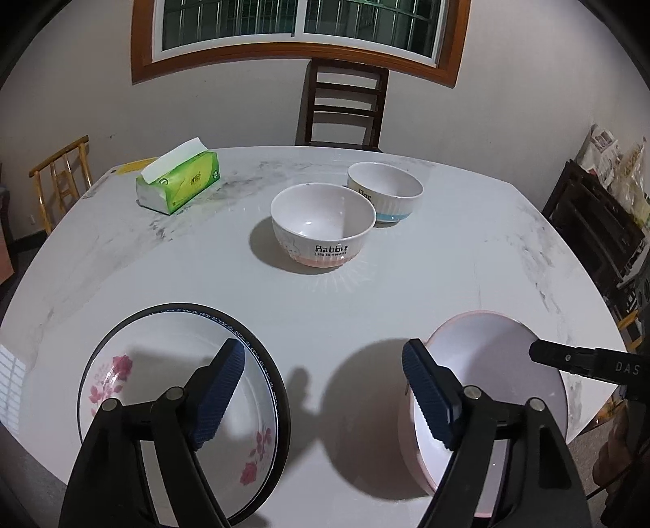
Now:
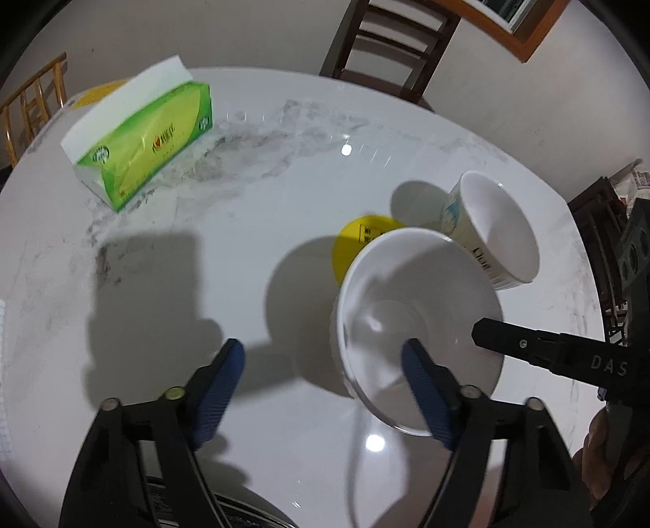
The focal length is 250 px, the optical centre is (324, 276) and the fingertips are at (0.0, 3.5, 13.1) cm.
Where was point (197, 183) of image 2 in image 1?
[214, 201]
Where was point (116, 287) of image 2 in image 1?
[169, 242]
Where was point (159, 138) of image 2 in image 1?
[193, 178]
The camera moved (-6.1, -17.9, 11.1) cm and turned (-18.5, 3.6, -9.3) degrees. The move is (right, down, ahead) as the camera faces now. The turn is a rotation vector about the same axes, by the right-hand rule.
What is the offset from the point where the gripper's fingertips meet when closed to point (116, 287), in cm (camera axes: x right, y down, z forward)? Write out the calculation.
Match in image 1: (169, 242)
Lens distortion: too large to triangulate
Depth by eye: about 13.7 cm
Right of the camera: about -15.3 cm
Down from the camera: about 0.8 cm
From the fingertips = (right, down, depth) - fingertips = (-15.3, 0.8, 13.7) - (0.0, 3.5, 13.1) = (-15.3, -2.7, 0.6) cm
Would the fingertips close on that exact spot? no
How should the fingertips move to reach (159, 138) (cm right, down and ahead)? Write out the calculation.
Match in image 1: (193, 178)
Lens distortion: too large to triangulate
Depth by eye: about 15.0 cm
Right of the camera: about -13.6 cm
Down from the camera: about -11.4 cm
From the fingertips = (right, down, depth) - fingertips = (-13.6, -11.4, 15.0) - (0.0, 3.5, 13.1) = (-13.6, -14.9, 1.9) cm
Would the fingertips close on that exact spot? no
